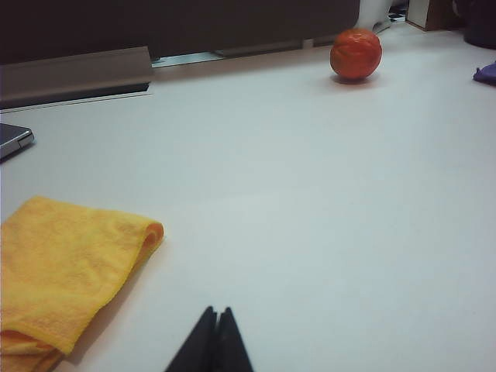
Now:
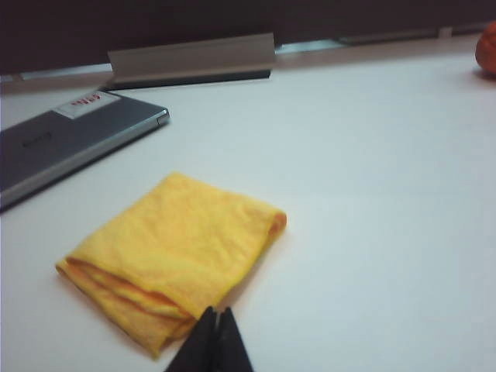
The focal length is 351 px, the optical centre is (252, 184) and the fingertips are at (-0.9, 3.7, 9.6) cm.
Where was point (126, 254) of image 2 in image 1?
out of view
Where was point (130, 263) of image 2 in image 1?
out of view
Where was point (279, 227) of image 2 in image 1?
[156, 238]
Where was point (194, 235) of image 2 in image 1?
[58, 261]
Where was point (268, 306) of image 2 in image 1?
[145, 320]
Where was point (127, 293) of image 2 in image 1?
out of view
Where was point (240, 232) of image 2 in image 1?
[111, 249]
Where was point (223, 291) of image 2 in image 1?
[90, 315]
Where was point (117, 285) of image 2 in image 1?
out of view
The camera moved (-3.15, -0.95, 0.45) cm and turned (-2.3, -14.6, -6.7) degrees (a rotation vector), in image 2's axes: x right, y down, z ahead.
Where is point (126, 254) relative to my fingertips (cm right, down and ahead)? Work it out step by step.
Match in image 1: out of view, so can't triangulate
Estimated depth: about 29.0 cm
Right of the camera = (x - centre x) * depth / focal length = (126 - 252) * 29.0 / 351 = -10.4 cm
Down from the camera = (y - centre y) * depth / focal length = (254 - 184) * 29.0 / 351 = 5.8 cm
Offset = (right, down, depth) - fingertips = (-10.4, 5.8, 29.0) - (-0.9, 3.7, 9.6) = (-9.5, 2.1, 19.4) cm
Is that point where the fingertips would close? no
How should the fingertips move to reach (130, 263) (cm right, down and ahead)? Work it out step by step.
Match in image 1: out of view, so can't triangulate
Estimated depth: about 27.8 cm
Right of the camera = (x - centre x) * depth / focal length = (130 - 252) * 27.8 / 351 = -9.7 cm
Down from the camera = (y - centre y) * depth / focal length = (263 - 184) * 27.8 / 351 = 6.3 cm
Offset = (right, down, depth) - fingertips = (-9.7, 6.3, 27.8) - (-0.9, 3.7, 9.6) = (-8.8, 2.6, 18.2) cm
Is that point where the fingertips would close? no
